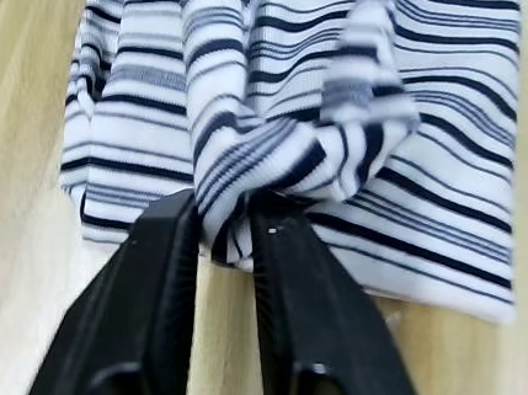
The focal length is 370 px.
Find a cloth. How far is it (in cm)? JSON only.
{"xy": [299, 31], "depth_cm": 12.0}
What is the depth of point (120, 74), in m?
0.124
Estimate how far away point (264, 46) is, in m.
0.117
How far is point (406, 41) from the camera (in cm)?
12.9
